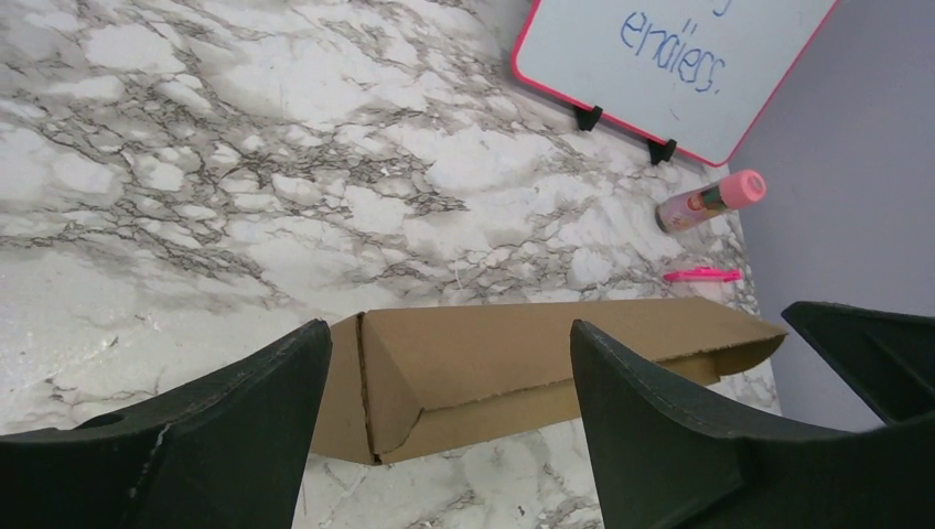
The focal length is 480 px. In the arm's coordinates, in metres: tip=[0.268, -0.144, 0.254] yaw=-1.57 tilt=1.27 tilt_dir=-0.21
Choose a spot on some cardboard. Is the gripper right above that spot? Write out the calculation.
Cardboard: at (449, 375)
Going straight down, the gripper lands at: (382, 352)
Error right in the picture ≈ 0.022 m
Error up in the picture ≈ -0.009 m
Picture right, in the arm's axes = (cos(yaw), sin(yaw)) = (cos(-1.57), sin(-1.57)) = (0.001, -1.000)
Picture up, in the arm's axes = (-sin(yaw), cos(yaw)) = (1.000, 0.001)
Move = error right × picture right + error up × picture up = 0.022 × (0.001, -1.000) + (-0.009) × (1.000, 0.001) = (-0.009, -0.022) m
New position = tip + move = (0.268, -0.144) + (-0.009, -0.022) = (0.259, -0.166) m
Distance to move = √((-0.009)² + (-0.022)²) = 0.024 m
Lined up (within 0.02 m)? 0.024 ≥ 0.02, so no
